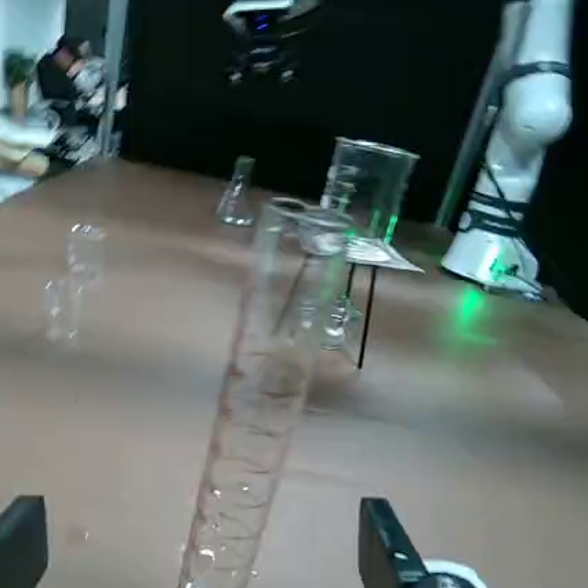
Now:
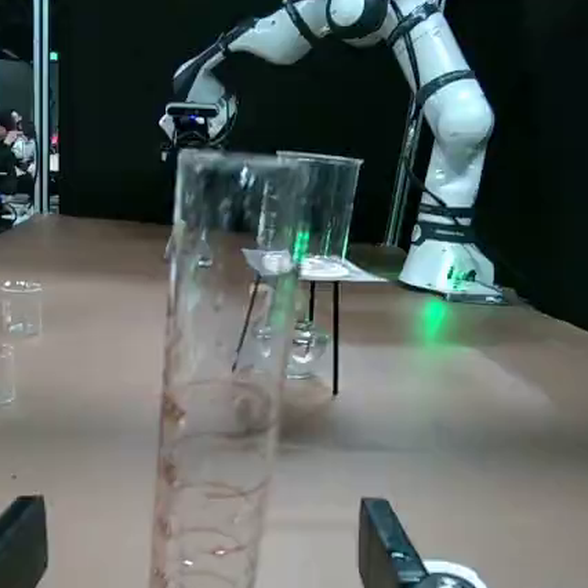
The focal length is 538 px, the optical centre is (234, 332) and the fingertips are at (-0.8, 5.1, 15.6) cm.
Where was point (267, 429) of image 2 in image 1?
[296, 394]
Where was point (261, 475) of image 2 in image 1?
[286, 431]
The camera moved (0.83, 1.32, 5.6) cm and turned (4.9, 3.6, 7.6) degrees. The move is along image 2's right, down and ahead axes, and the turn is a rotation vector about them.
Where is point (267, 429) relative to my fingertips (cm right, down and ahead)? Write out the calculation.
In image 1: (296, 394)
Lens distortion: small
With the camera's turn undone = (296, 394) rotated by (-4.9, -3.6, -7.6) degrees = (273, 434)
Shift in x = 273 - 267 = 6 px, too small to triangulate
Estimated depth ≈ 13.7 cm
Right of the camera = (x - centre x) · depth / focal length = (267 - 234) · 13.7 / 538 = 0.8 cm
Down from the camera = (y - centre y) · depth / focal length = (429 - 332) · 13.7 / 538 = 2.5 cm
Offset = (right, down, depth) - fingertips = (0.8, 2.5, 13.7) - (-0.8, 5.1, 15.6) = (1.6, -2.6, -1.9) cm
Between the fingers? no
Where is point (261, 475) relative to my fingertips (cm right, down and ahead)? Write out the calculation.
In image 1: (286, 431)
Lens distortion: small
With the camera's turn undone = (286, 431) rotated by (-4.9, -3.6, -7.6) degrees = (269, 473)
Shift in x = 269 - 261 = 8 px, too small to triangulate
Estimated depth ≈ 14.1 cm
Right of the camera = (x - centre x) · depth / focal length = (261 - 234) · 14.1 / 538 = 0.7 cm
Down from the camera = (y - centre y) · depth / focal length = (475 - 332) · 14.1 / 538 = 3.7 cm
Offset = (right, down, depth) - fingertips = (0.7, 3.7, 14.1) - (-0.8, 5.1, 15.6) = (1.5, -1.4, -1.5) cm
Between the fingers? maybe
